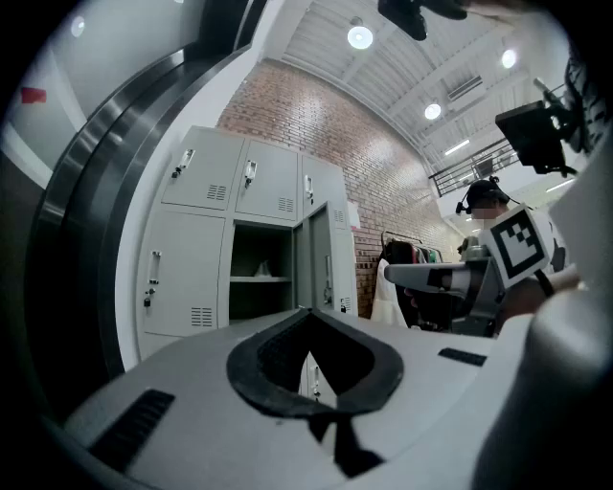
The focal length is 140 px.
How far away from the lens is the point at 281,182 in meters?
0.624

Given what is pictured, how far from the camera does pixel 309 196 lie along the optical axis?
0.680 metres

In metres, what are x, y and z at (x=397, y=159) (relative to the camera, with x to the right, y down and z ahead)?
(1.873, -1.752, 2.470)

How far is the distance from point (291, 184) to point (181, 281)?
1.934 feet

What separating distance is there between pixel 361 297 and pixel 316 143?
162.1cm

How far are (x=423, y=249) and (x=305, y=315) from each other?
159.9 centimetres

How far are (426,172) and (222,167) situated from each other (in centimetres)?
555.7

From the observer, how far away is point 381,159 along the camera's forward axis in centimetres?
204.9

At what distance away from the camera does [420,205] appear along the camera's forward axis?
249.2 centimetres

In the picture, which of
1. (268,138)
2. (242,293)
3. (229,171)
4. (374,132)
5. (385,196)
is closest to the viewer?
(229,171)

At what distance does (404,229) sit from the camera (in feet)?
6.098

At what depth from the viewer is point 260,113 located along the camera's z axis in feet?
3.683

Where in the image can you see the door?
[313, 257]

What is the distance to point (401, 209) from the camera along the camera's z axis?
1958 millimetres

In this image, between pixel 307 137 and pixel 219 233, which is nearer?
pixel 219 233

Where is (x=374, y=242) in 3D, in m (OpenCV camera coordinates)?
(0.690, -0.008, 1.428)

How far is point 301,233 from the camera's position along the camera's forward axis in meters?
0.549

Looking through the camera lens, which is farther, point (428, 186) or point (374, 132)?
point (428, 186)
